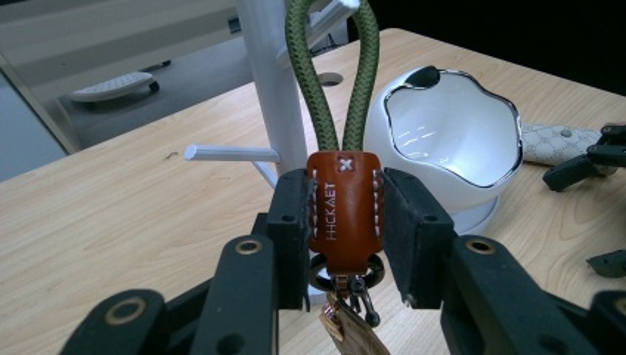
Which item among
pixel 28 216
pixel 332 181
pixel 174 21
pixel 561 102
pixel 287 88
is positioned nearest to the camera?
pixel 332 181

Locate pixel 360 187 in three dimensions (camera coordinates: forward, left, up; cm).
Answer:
(9.5, -1.4, -0.3)

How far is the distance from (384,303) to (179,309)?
21.4cm

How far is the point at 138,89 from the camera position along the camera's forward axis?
1814 mm

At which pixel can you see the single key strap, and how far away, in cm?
(344, 212), 9.3 cm

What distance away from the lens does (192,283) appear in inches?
10.79

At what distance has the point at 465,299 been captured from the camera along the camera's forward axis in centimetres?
6.3

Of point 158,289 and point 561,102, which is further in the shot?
point 561,102

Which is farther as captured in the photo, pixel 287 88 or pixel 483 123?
pixel 483 123

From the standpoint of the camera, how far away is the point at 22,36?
3.572ft

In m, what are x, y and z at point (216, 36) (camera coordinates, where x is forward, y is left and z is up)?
(1.503, 0.457, 0.666)

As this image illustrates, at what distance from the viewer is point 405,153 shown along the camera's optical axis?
317mm

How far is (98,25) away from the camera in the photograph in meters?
1.202

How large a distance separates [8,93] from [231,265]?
4.870 feet

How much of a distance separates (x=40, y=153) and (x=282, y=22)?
1.512 metres

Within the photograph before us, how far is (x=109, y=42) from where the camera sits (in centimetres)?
125.1

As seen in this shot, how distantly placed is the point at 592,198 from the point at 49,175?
0.612 metres

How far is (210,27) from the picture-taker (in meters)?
1.464
